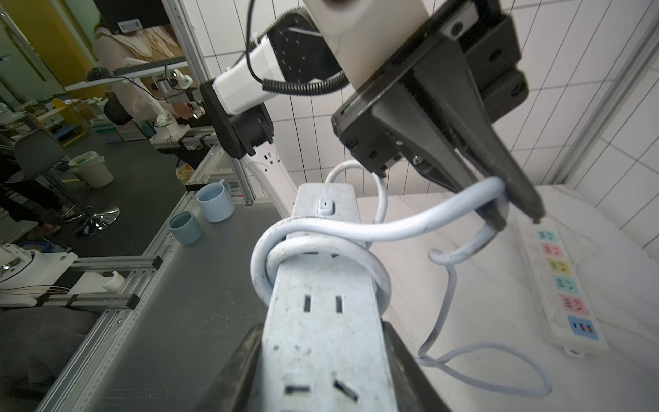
- When you look at this picture and think about how far things are from the camera, which would you say is nearer, pixel x=126, y=375 or pixel x=219, y=380?
- Pixel x=219, y=380.
- Can you tell if pixel x=243, y=62 is closer to the camera than pixel x=292, y=57? Yes or no?
- No.
- depth of pixel x=286, y=178
Don't use digits.
- Forty-eight centimetres.
- Estimate the distance from the camera to pixel x=489, y=54. Don't use digits.
- Twelve centimetres.
- From the camera, how far is pixel x=569, y=82? Don't use digits.
- Fifty-seven centimetres.
- distance pixel x=489, y=54 and pixel x=292, y=57
Don't use digits.
- Twenty-one centimetres.
- Pixel x=126, y=375 from pixel x=243, y=62, distance? Don't use digits.
- Sixty-two centimetres.
